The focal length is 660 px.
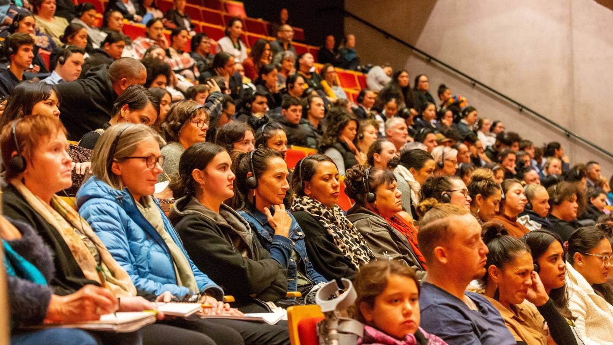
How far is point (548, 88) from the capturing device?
28.2 feet

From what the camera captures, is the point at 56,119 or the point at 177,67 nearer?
the point at 56,119

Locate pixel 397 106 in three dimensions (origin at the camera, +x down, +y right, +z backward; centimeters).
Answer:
(-73, 100, -732)

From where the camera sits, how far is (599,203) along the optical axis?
598 cm

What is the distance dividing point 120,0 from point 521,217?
445 centimetres

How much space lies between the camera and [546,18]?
8609 mm

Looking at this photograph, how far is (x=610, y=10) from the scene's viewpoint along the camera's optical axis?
8242 mm

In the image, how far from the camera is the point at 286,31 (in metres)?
7.81

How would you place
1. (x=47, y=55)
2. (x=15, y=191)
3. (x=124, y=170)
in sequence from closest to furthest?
(x=15, y=191), (x=124, y=170), (x=47, y=55)

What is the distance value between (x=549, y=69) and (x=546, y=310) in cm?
662

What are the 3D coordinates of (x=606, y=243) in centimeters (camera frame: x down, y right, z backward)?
(35, 147, -323)

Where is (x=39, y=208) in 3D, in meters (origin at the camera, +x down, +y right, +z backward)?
(0.09, -0.66, -1.65)

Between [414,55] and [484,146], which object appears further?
[414,55]

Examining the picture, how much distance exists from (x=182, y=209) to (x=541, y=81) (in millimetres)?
7240

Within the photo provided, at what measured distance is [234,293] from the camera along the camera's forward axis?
7.66 feet

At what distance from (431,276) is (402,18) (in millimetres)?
8302

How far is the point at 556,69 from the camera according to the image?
8.52 m

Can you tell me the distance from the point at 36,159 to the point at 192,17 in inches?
277

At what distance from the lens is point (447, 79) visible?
9.52 metres

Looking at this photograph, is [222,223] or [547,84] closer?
[222,223]

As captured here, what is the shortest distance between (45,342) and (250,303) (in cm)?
109

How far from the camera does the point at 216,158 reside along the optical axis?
8.19 ft

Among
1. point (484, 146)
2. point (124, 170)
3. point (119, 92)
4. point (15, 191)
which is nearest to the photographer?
point (15, 191)
